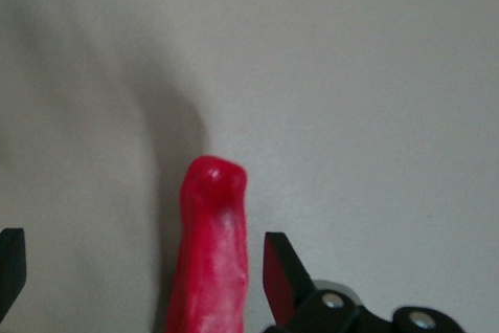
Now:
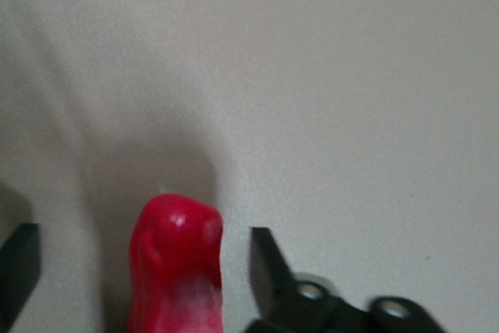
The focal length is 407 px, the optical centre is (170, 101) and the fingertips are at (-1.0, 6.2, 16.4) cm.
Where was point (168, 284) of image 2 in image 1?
[207, 217]
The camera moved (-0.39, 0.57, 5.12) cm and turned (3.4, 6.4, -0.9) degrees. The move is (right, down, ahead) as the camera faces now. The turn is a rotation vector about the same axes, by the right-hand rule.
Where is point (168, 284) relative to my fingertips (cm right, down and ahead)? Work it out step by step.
In image 1: (207, 217)
Lens distortion: small
Corrected for the turn = (207, 217) rotated by (-3.4, -6.4, 0.9) degrees = (160, 243)
Shift in y = 243 - 284 = -41 px
Pixels from centre = 243 - 101 = 142 px
Depth = (focal length * move down - pixels from centre * move ahead) / shift = (407 * 0.57 - 142 * 5.12) / (-41) = (231.99 - 727.04) / (-41) = -495.05 / (-41) = 12.1 cm
Right of the camera = (x - centre x) * depth / focal length = (168 - 170) * 12.1 / 407 = -0.1 cm
Down from the camera = (y - centre y) * depth / focal length = (284 - 101) * 12.1 / 407 = 5.4 cm
From the fingertips = (right, down, depth) - fingertips = (-0.1, 5.4, 12.1) - (-1.0, 6.2, 16.4) = (0.9, -0.8, -4.3) cm
Between the fingers? maybe
